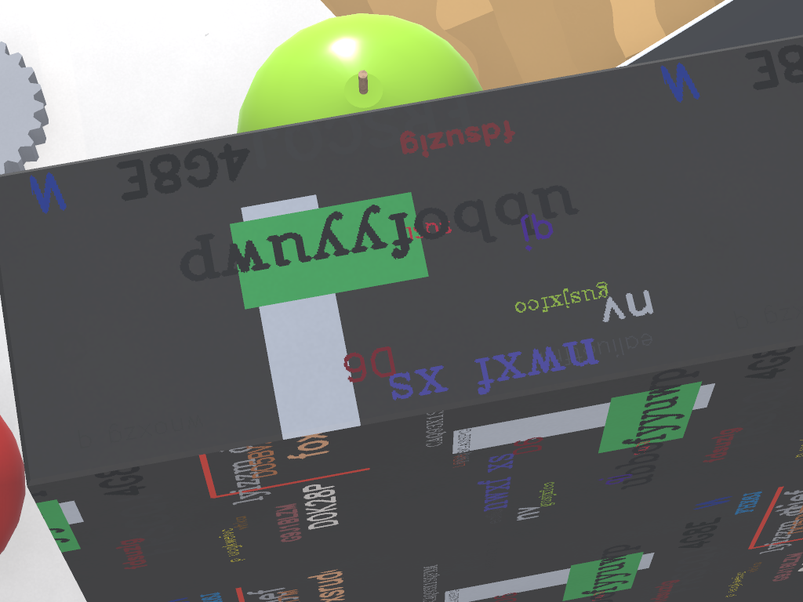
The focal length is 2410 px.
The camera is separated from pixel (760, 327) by 15.9 inches.
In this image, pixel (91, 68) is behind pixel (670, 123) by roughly 13.2 inches.
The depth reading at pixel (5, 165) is 28.8 inches.
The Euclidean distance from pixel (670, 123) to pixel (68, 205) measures 4.1 inches.
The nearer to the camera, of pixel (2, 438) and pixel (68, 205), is pixel (68, 205).
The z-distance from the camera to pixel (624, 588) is 21.4 inches.
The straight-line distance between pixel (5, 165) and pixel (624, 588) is 10.8 inches.
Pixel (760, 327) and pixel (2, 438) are 12.4 inches apart.
